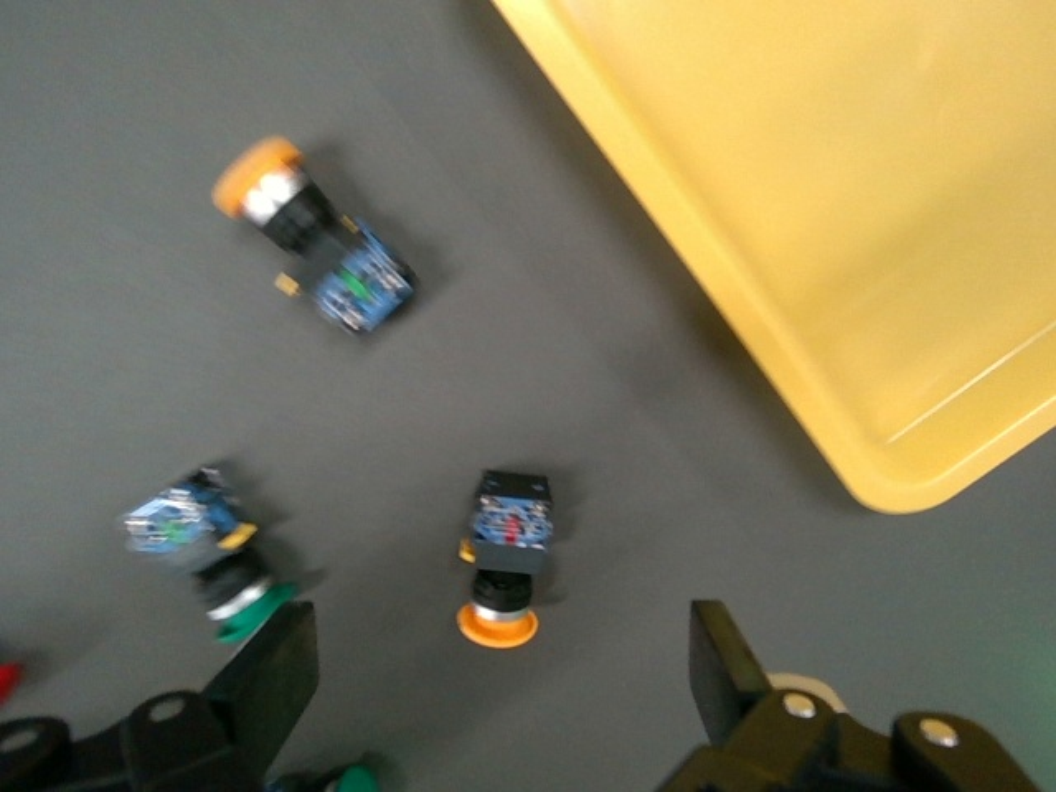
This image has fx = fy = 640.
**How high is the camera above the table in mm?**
292 mm

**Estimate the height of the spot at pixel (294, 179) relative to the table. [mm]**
26 mm

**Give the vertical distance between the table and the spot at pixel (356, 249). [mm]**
27 mm

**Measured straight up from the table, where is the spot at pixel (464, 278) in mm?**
0 mm

